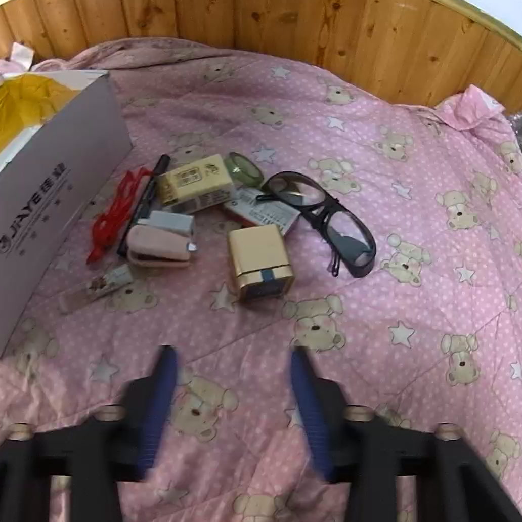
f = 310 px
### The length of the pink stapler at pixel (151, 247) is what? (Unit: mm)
59 mm

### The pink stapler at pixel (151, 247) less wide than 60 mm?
Yes

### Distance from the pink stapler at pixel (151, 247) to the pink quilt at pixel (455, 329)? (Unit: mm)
319 mm

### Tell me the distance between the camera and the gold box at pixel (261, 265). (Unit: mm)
251 mm

